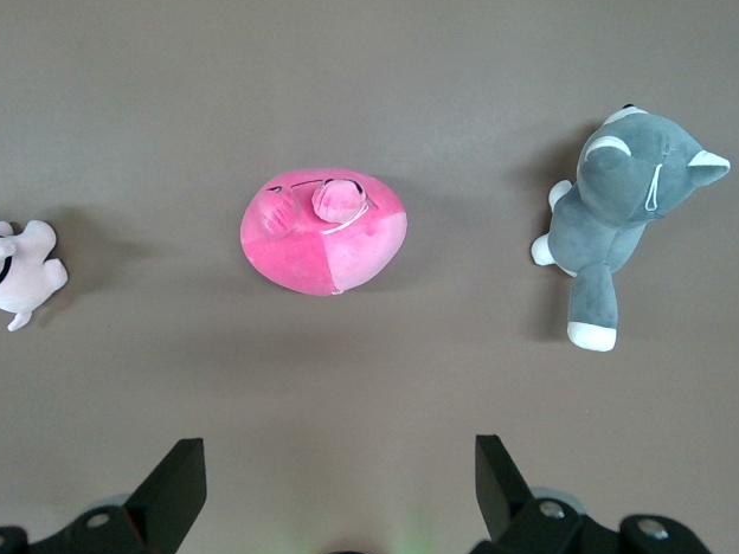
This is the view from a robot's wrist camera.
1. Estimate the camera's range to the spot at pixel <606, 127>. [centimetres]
47.0 cm
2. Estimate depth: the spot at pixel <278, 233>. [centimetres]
44.9 cm
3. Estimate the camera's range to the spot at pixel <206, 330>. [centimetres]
63.9 cm
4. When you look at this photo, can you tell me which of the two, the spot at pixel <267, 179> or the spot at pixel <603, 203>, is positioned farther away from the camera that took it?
the spot at pixel <267, 179>
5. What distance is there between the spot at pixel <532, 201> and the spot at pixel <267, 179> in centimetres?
34.8 cm
